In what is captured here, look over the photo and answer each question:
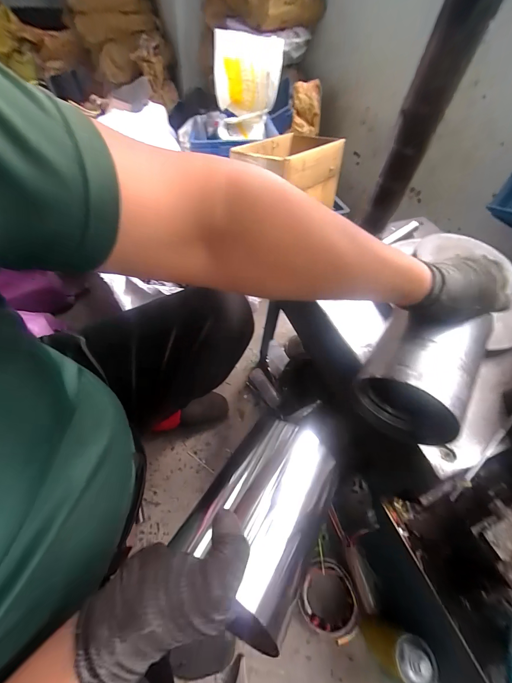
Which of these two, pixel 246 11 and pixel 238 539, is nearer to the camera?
pixel 238 539

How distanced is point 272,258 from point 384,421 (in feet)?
0.92

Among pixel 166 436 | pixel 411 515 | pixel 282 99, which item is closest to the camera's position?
pixel 411 515

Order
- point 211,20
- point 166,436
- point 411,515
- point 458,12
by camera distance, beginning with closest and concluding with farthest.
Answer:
point 458,12
point 411,515
point 166,436
point 211,20

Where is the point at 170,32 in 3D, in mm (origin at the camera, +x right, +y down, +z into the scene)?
(-497, -1770, 1590)

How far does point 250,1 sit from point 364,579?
1888 millimetres

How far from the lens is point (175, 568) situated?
20.1 cm

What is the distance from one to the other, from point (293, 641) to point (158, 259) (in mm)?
788

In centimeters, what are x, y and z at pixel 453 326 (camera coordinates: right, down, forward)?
(23.4, -1.8, 35.6)

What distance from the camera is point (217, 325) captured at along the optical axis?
0.44 metres

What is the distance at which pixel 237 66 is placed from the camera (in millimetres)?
858

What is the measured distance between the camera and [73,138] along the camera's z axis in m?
0.14

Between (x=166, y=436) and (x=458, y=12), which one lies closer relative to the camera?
(x=458, y=12)

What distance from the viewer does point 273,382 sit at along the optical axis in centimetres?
86.4

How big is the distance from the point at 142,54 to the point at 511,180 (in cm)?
162.1

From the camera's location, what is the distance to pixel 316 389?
81.9cm

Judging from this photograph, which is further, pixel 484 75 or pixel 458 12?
pixel 484 75

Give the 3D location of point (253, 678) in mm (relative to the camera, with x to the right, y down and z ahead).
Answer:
(-7, 647, 566)

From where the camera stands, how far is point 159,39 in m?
1.47

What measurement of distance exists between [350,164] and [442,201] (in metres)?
0.46

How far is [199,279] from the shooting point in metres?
0.25

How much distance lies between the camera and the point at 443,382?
31.5 centimetres

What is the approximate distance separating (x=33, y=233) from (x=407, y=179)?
55.7cm
